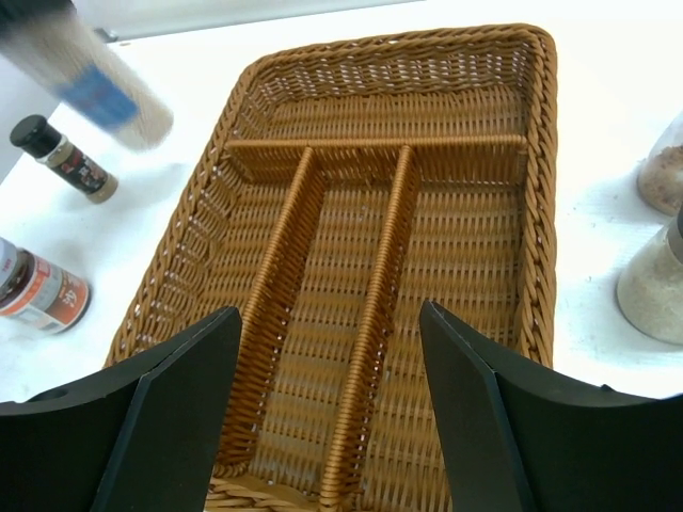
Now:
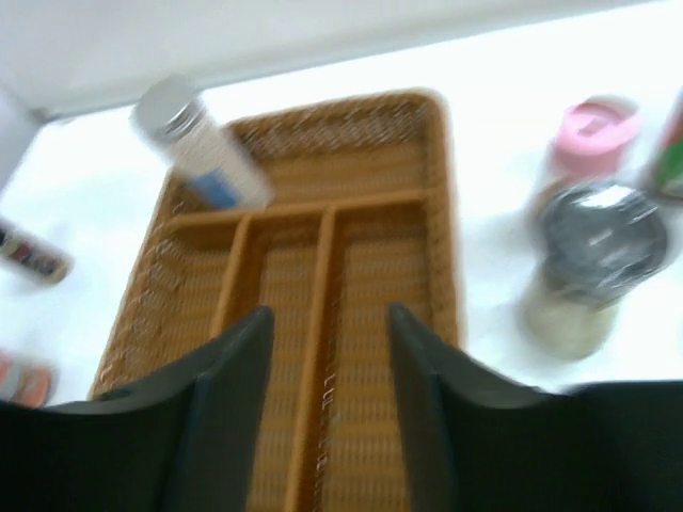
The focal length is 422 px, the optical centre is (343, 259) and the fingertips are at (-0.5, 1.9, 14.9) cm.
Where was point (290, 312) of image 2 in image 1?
[349, 255]
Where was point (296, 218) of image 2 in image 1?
[365, 154]
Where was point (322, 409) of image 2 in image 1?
[376, 361]
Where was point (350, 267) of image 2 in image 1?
[423, 214]
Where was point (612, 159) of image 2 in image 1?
out of view
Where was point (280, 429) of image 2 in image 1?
[325, 378]
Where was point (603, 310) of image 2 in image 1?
out of view
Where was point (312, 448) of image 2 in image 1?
[359, 402]
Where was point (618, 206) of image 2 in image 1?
out of view
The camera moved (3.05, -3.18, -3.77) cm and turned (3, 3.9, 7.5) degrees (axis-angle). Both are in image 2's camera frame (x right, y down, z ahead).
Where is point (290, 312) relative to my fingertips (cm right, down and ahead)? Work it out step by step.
In image 1: (349, 255)
Lens distortion: small
Without the rotation = (349, 255) rotated by (-3, -3.9, -7.5) degrees = (321, 278)
Disparity in y = 278 − 312 = -34 px
Pixels from centre = 278 − 259 = 19 px
Depth = (focal length × move down − pixels from centre × move ahead) ÷ disparity = (422 × (-3.18) − 19 × (-3.77)) ÷ (-34) = (-1341.96 − (-71.63)) ÷ (-34) = -1270.33 ÷ (-34) = 37.4 cm
Right of the camera = (x − centre x) × depth ÷ focal length = (290 − 343) × 37.4 ÷ 422 = -4.7 cm
Down from the camera = (y − centre y) × depth ÷ focal length = (312 − 259) × 37.4 ÷ 422 = 4.7 cm
Offset = (right, down, depth) − fingertips = (-4.7, 4.7, 37.4) − (-0.5, 1.9, 14.9) = (-4.2, 2.8, 22.5) cm
Between the fingers? no
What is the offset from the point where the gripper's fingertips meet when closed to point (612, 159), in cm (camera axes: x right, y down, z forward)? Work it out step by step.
In image 1: out of view, so can't triangulate
Estimated depth ≈ 26.7 cm
Right of the camera ≈ 17.3 cm
Down from the camera ≈ -6.4 cm
Offset = (right, down, depth) − fingertips = (17.3, -6.4, 26.7) − (-0.5, 1.9, 14.9) = (17.8, -8.3, 11.8) cm
Between the fingers? no
